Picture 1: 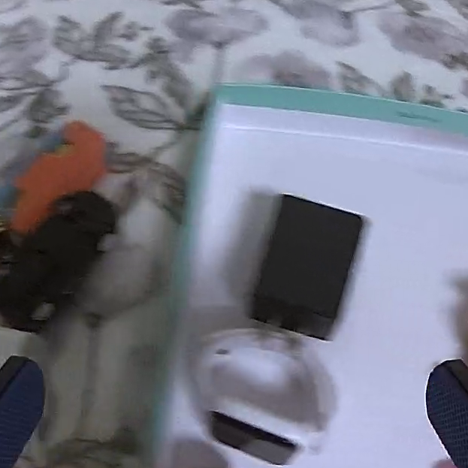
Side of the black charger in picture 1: right.
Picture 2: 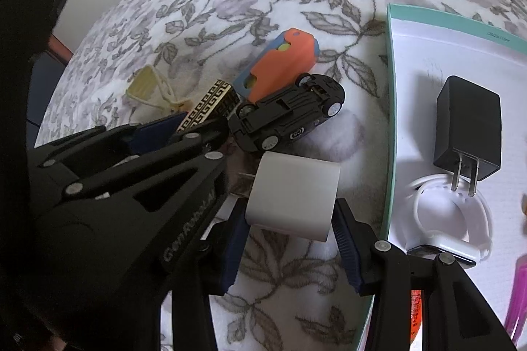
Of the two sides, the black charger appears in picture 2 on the right.
